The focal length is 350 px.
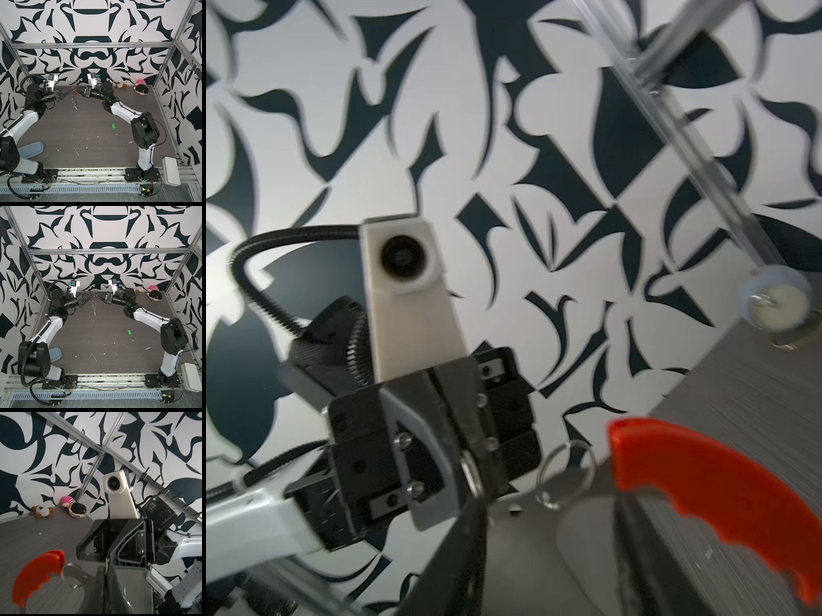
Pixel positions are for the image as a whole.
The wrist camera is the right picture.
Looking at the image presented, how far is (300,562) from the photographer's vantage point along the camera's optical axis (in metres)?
0.700

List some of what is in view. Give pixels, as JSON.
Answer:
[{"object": "small ring", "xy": [472, 476]}]

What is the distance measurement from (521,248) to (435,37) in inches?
12.73

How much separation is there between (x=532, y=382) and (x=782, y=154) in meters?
0.518

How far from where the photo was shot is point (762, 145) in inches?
17.86

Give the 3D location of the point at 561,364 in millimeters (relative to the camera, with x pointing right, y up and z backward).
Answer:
(91, -101, -650)

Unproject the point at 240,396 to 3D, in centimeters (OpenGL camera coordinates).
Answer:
(-45.4, -14.0, -63.4)

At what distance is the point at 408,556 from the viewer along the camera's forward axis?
711 millimetres

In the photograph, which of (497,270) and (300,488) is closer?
(300,488)

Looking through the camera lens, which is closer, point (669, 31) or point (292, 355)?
point (292, 355)

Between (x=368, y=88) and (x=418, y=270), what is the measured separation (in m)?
0.510

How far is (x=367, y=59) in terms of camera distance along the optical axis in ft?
1.799

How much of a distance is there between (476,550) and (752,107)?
0.561 meters

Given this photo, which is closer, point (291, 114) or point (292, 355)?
point (292, 355)

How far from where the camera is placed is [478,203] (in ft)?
1.941

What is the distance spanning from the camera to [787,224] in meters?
0.518

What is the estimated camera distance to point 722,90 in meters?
0.449

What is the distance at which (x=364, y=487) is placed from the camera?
174 millimetres
